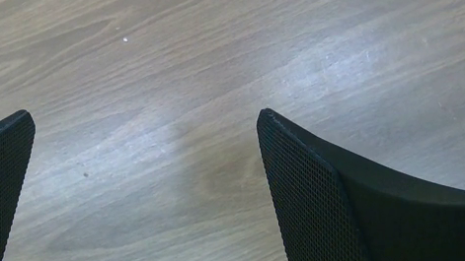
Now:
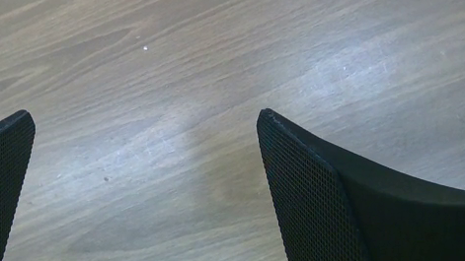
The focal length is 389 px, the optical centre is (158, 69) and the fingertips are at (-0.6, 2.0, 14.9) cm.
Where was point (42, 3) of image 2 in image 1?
out of view
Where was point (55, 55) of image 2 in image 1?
[33, 48]
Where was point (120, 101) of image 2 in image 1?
[100, 95]
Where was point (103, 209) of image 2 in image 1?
[82, 205]
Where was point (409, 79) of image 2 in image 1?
[392, 67]
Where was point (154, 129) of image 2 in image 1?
[135, 122]
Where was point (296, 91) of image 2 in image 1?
[279, 81]
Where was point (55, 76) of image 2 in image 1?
[33, 69]
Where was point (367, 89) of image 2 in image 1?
[351, 78]
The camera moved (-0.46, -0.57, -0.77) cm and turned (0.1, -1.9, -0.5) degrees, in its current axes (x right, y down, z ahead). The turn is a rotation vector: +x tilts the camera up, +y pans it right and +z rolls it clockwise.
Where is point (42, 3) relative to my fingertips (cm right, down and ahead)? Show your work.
Same point in image 1: out of view, so can't triangulate
Depth: about 33.3 cm
Right of the camera = (x - centre x) * depth / focal length = (42 - 158) * 33.3 / 389 = -9.9 cm
Down from the camera = (y - centre y) * depth / focal length = (3 - 69) * 33.3 / 389 = -5.6 cm
From the fingertips = (right, down, depth) - fingertips = (-9.9, -5.6, 33.3) - (-0.6, 2.0, 14.9) = (-9.3, -7.6, 18.4) cm
Between the fingers? no
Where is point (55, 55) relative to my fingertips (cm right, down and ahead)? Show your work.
Same point in image 1: (33, 48)
Lens distortion: small
Corrected for the turn = (33, 48) rotated by (-0.1, 1.9, 0.5) degrees = (47, 48)
Parallax in x = 47 - 55 = -8 px, too small to triangulate
Depth: about 32.0 cm
Right of the camera = (x - centre x) * depth / focal length = (55 - 158) * 32.0 / 389 = -8.5 cm
Down from the camera = (y - centre y) * depth / focal length = (55 - 69) * 32.0 / 389 = -1.2 cm
From the fingertips = (right, down, depth) - fingertips = (-8.5, -1.2, 32.0) - (-0.6, 2.0, 14.9) = (-7.9, -3.2, 17.1) cm
Between the fingers? no
